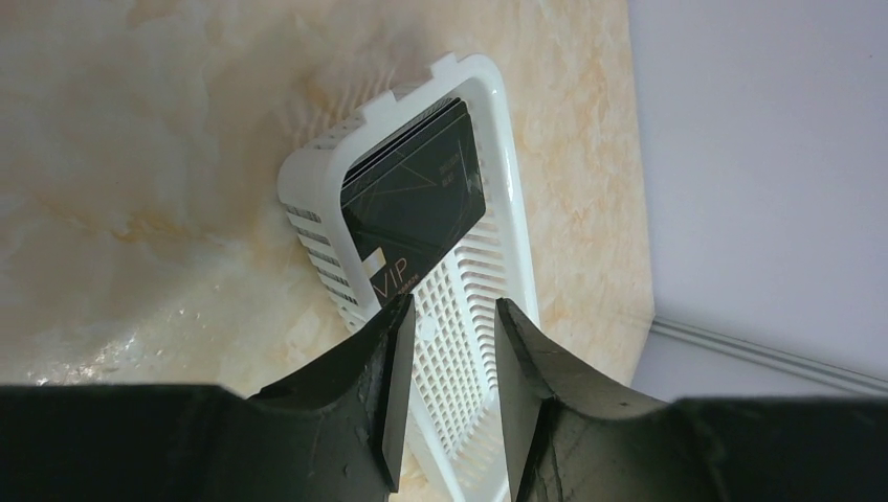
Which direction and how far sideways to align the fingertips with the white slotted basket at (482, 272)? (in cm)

Right 1.8 centimetres

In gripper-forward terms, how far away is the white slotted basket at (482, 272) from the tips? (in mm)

Roughly 81 millimetres

